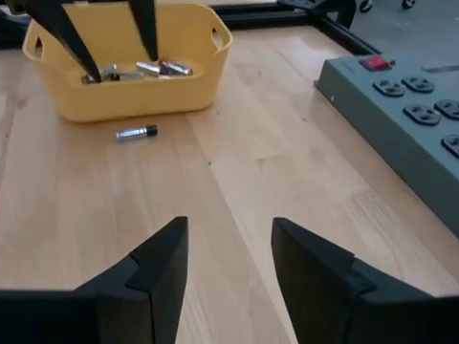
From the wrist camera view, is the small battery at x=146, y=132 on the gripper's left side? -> Yes.
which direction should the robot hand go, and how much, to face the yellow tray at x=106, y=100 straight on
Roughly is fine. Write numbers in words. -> Eleven centimetres to the left, two centimetres up.
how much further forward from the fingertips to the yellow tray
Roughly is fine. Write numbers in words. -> Twenty-two centimetres.
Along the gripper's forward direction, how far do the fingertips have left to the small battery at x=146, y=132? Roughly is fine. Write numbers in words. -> Twenty-two centimetres.
